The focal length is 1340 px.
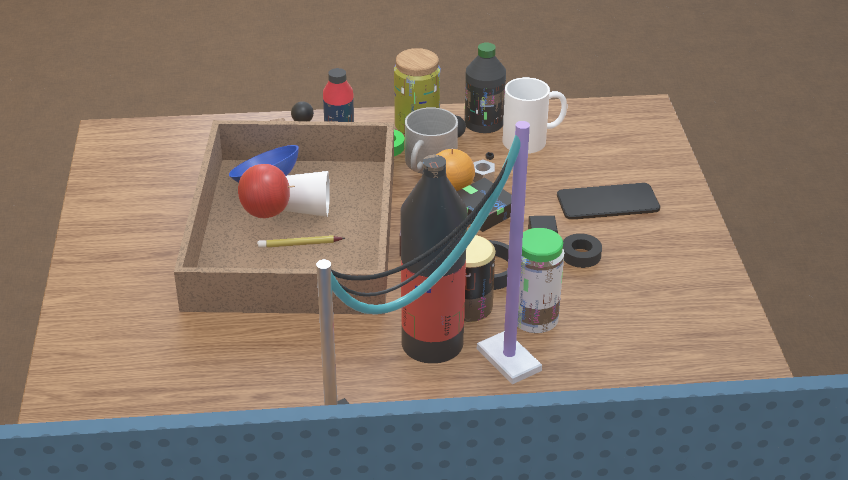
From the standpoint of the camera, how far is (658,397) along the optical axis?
1.40 metres

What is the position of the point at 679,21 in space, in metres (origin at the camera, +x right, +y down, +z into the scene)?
(0.761, -0.651, 4.005)

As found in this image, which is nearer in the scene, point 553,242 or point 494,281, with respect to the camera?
point 553,242

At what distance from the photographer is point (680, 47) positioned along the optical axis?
3.88m

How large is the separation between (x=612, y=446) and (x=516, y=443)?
0.10 metres

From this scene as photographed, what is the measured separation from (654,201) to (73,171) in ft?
3.15

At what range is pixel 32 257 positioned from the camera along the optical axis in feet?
10.16

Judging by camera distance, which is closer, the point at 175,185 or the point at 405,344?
the point at 405,344

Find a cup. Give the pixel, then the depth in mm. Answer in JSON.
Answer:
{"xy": [309, 193], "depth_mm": 2094}

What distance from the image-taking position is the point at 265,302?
1.95 metres

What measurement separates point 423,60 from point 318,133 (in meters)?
0.22

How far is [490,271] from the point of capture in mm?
1900

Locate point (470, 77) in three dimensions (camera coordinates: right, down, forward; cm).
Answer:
(7.9, -27.6, 228.6)

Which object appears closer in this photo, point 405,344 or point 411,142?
point 405,344

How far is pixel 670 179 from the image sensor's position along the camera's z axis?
2.23m

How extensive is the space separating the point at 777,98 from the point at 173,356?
7.476ft

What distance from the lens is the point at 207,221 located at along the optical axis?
6.976ft

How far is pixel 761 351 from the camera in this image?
189.7 centimetres
